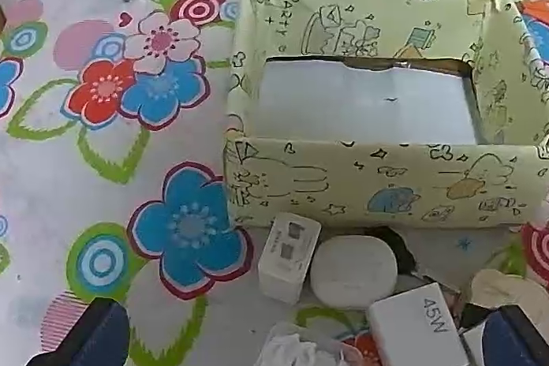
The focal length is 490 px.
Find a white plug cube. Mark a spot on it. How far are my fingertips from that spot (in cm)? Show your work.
Where the fingertips would meet: at (302, 296), depth ≈ 13.1 cm
White plug cube: at (291, 240), depth ≈ 27.0 cm
Ahead = object depth − fingertip depth = 27.0 − 13.1 = 13.9 cm
Right of the fingertips ≈ -0.6 cm
Down from the fingertips ≈ 0.5 cm
Total distance = √(ahead² + right² + down²) = √(13.9² + (-0.6)² + 0.5²) = 13.9 cm
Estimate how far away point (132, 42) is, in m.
0.40
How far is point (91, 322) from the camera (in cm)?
9.6
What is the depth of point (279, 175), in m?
0.26
